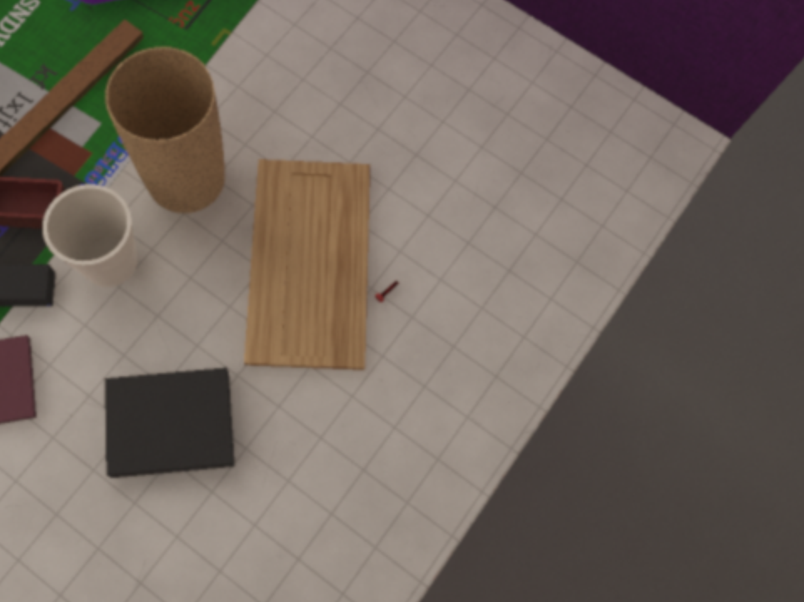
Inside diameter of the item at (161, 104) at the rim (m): 0.084
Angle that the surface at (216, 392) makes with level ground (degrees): 0
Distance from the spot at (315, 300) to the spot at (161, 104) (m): 0.223
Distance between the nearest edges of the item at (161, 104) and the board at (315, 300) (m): 0.030
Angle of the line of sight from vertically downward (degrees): 20
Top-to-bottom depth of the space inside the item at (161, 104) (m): 0.139
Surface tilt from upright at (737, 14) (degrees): 0
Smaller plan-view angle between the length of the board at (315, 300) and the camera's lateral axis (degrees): 89
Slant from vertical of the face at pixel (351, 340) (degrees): 90
